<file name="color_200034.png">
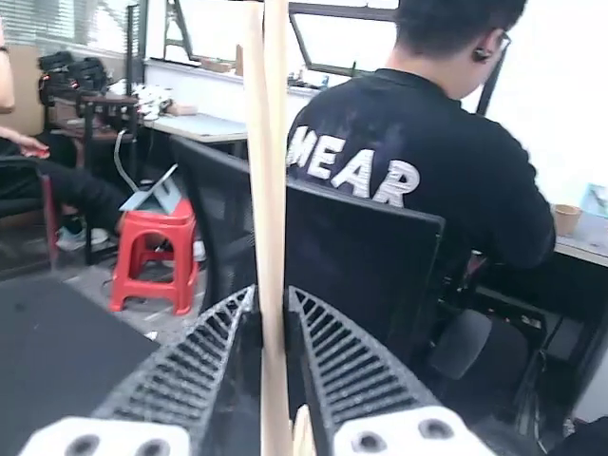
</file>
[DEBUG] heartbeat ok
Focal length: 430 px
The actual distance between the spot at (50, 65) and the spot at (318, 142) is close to 1.88 m.
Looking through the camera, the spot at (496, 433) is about 1.42 m away.
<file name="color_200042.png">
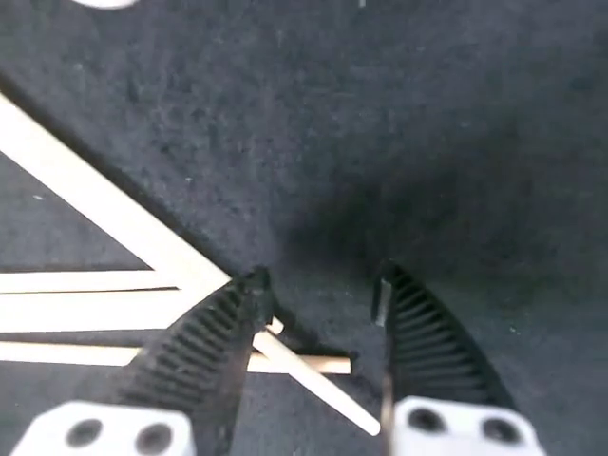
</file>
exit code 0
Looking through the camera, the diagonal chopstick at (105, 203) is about 0.13 m away.
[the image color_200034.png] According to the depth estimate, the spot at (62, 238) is 2.19 m from the camera.
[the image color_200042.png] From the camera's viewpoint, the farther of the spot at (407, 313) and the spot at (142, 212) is the spot at (142, 212).
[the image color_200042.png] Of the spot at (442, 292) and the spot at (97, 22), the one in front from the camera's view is the spot at (97, 22).
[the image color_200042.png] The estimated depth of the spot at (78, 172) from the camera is 0.13 m.
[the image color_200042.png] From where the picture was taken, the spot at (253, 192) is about 0.12 m away.
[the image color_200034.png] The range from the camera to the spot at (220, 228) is 0.74 m.
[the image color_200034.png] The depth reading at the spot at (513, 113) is 1.80 m.
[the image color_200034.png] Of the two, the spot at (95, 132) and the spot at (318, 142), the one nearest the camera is the spot at (318, 142).
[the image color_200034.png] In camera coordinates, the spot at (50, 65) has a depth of 2.04 m.
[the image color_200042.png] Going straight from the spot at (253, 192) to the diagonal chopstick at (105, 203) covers 0.04 m.
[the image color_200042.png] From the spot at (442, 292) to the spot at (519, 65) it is 0.07 m.
